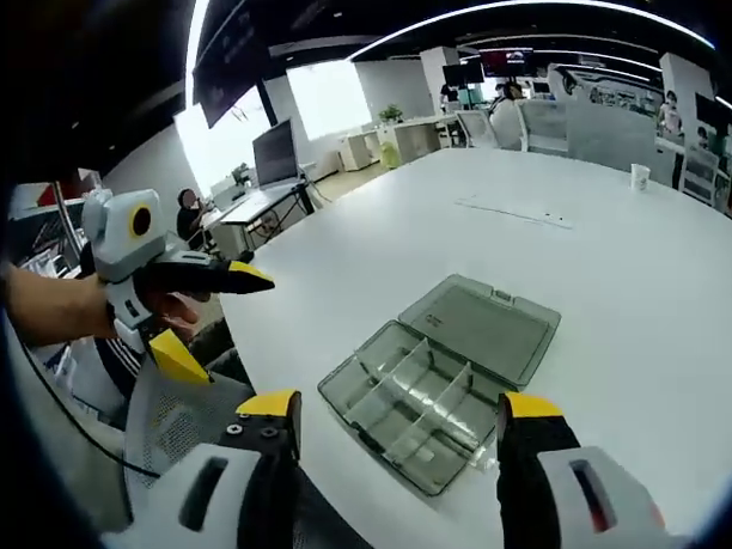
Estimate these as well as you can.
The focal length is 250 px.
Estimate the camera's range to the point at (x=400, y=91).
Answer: About 482.8 centimetres.
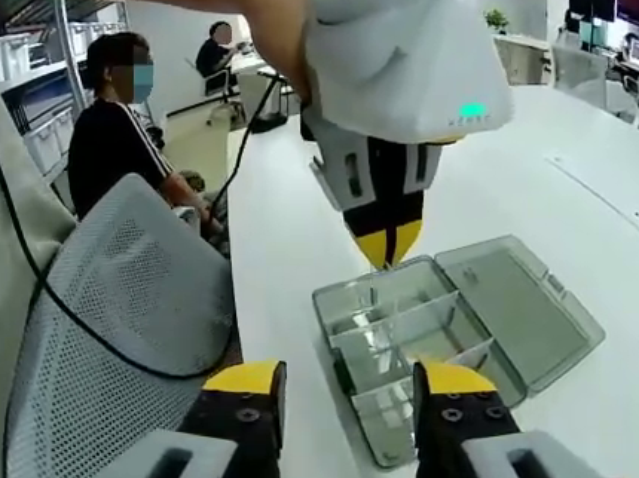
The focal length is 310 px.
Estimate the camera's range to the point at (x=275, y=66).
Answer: About 13.9 centimetres.
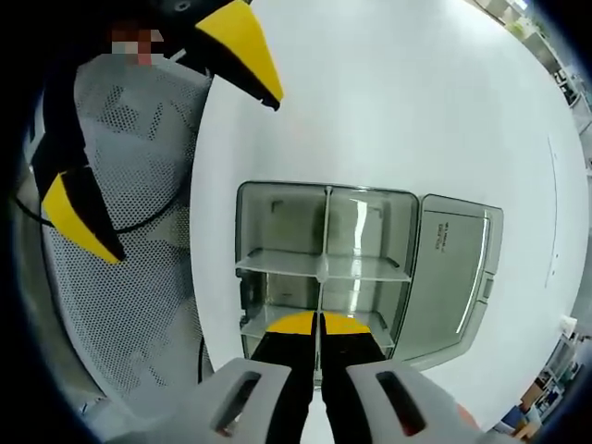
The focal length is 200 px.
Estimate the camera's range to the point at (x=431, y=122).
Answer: About 14.6 centimetres.
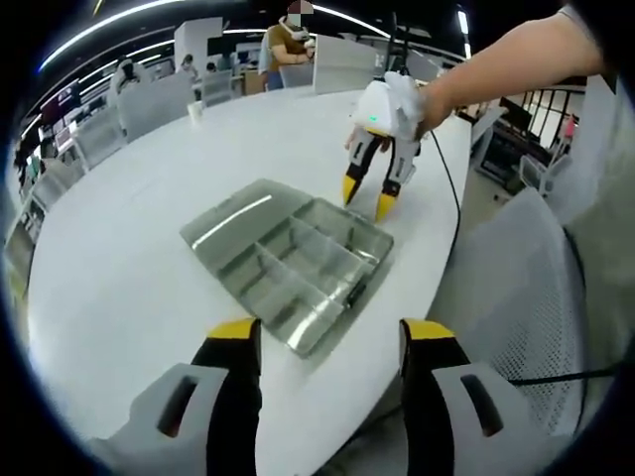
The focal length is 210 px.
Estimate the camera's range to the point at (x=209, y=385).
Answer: About 4.7 centimetres.
